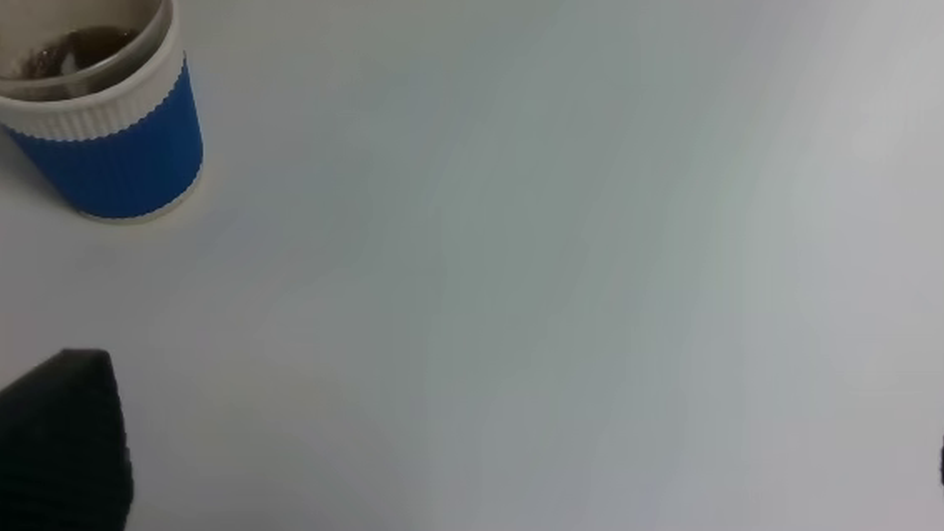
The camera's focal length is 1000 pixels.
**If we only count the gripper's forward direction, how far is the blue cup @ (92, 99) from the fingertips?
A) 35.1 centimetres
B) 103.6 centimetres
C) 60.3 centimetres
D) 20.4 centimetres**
D

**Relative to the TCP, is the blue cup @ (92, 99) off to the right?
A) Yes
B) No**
B

